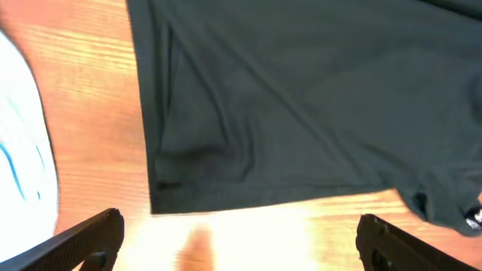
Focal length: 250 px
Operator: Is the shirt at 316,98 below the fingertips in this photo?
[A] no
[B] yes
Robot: [A] no
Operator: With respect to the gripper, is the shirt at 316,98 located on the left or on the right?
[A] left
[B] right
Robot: [B] right
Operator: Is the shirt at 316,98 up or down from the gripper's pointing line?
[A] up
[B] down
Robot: [B] down
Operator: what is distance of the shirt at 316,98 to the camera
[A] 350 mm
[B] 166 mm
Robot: [A] 350 mm
